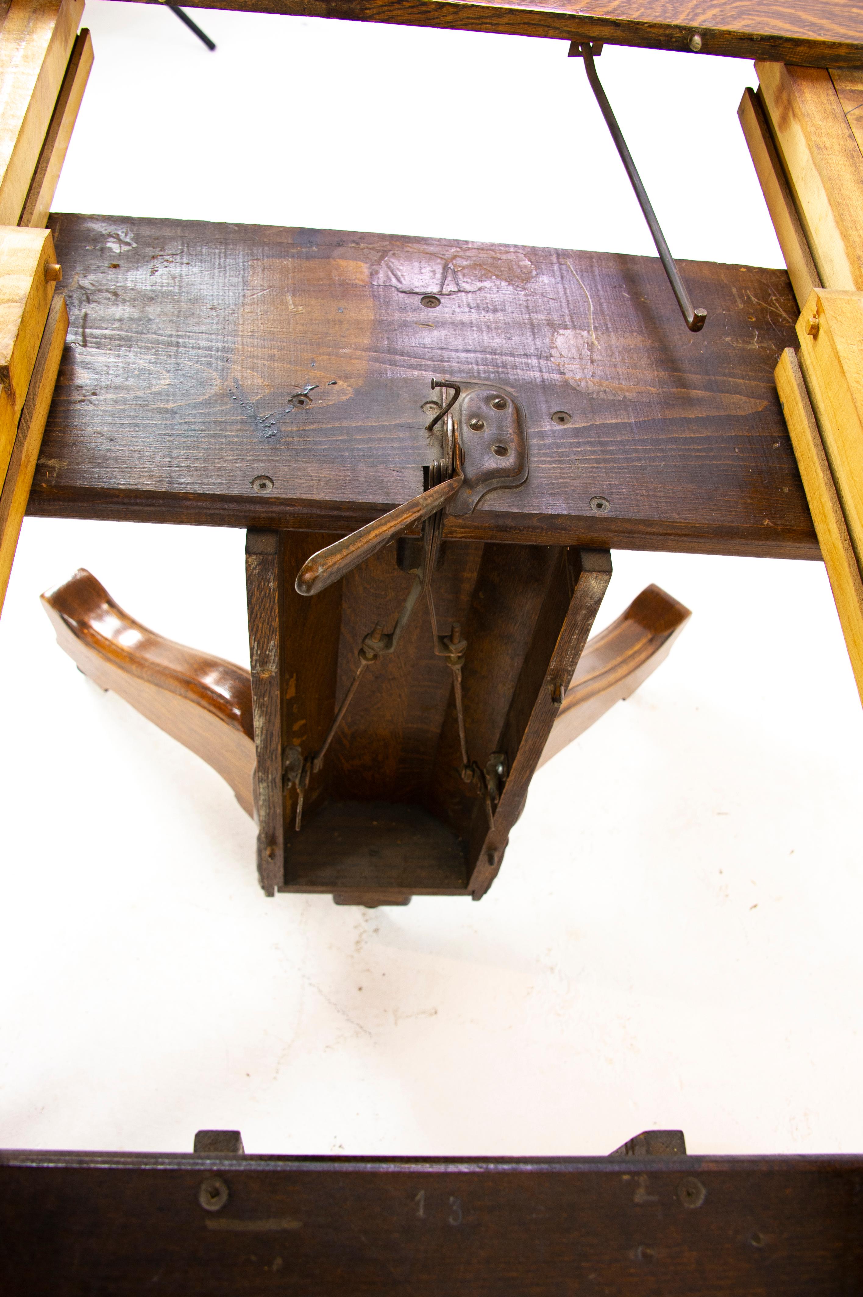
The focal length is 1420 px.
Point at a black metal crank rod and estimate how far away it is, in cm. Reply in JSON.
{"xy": [640, 191], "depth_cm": 102.0}
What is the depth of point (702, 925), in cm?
144.1
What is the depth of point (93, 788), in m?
1.483
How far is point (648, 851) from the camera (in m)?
1.501
